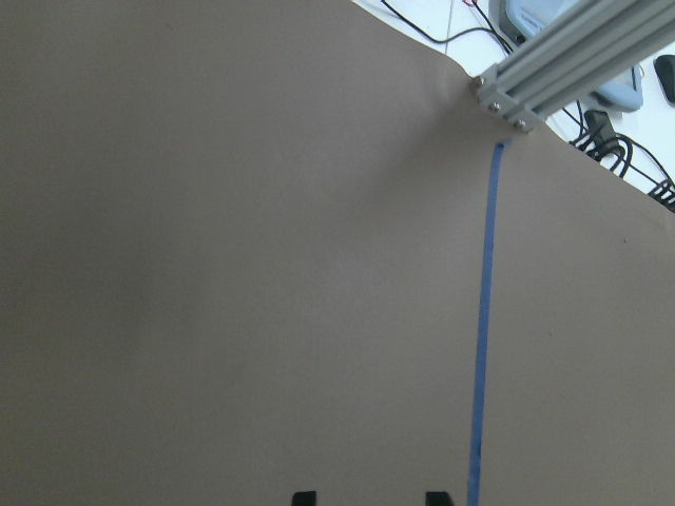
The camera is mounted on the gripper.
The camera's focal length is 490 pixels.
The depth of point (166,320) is 25 cm.
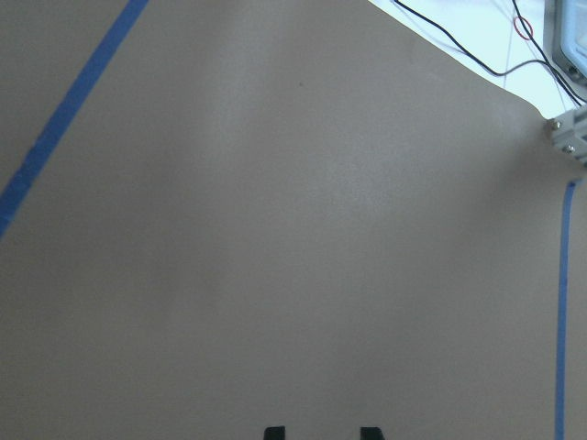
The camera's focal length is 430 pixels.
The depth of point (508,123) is 41 cm.
